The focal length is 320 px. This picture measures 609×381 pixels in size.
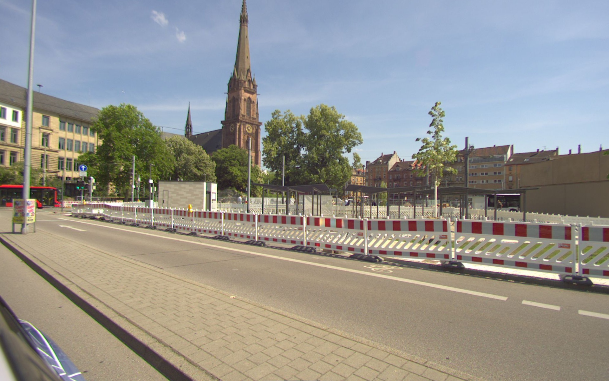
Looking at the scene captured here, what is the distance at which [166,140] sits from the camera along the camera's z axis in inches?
2966

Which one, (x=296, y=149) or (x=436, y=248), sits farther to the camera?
(x=296, y=149)

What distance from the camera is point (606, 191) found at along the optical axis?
57.9 ft

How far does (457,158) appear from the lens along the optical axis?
1312 centimetres

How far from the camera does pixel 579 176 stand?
64.4 ft

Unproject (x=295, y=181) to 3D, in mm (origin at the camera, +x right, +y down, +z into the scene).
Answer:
(-880, -1468, 62370)

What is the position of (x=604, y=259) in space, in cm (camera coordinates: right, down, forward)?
(905, 203, 941)

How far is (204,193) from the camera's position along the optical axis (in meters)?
24.3

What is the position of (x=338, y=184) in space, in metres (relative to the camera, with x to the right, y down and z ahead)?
(7.75, -0.95, 63.55)

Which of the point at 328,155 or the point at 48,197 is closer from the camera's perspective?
the point at 48,197

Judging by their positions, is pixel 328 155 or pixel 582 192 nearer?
pixel 582 192

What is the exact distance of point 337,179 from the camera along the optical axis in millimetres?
60344

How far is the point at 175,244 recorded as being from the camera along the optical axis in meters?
10.8

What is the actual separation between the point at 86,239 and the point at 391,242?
37.6 feet

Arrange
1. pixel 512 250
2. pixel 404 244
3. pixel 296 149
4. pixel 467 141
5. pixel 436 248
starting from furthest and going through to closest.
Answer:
pixel 296 149 → pixel 467 141 → pixel 512 250 → pixel 404 244 → pixel 436 248

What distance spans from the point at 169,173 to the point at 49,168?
79.7 feet

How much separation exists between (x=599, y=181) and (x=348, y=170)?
46.4m

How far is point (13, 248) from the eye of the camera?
8598 mm

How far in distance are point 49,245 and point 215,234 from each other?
18.0 feet

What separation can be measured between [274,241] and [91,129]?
71182mm

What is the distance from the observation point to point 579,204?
1960 cm

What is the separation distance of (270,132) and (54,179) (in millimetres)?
40776

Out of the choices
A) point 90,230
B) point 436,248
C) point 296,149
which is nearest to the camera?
point 436,248
